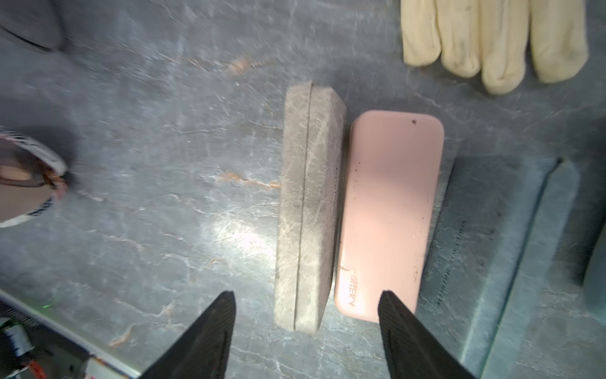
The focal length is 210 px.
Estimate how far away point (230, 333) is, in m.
0.094
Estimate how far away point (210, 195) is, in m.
0.218
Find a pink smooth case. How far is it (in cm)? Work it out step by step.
Position in the image: (396, 145)
Edge pixels: (343, 212), (429, 221)
Span in the image = √((429 - 343)² + (221 - 212)²) = 86 px
Actual span ≈ 6.6 cm
Depth = focal length × actual span / span in the image = 210 × 6.6 / 86 = 16.1 cm
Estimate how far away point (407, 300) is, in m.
0.174
